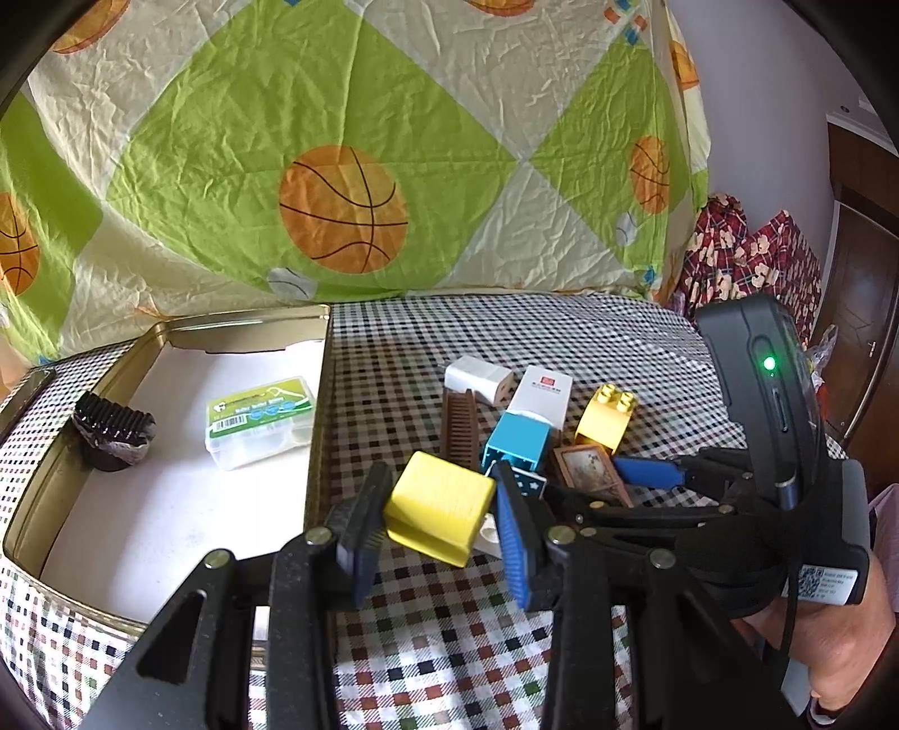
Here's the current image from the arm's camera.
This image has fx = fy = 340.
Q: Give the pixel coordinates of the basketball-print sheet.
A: (x=343, y=208)
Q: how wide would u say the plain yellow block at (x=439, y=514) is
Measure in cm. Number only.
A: 3
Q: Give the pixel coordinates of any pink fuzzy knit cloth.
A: No pink fuzzy knit cloth in this image.
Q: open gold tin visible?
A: Yes.
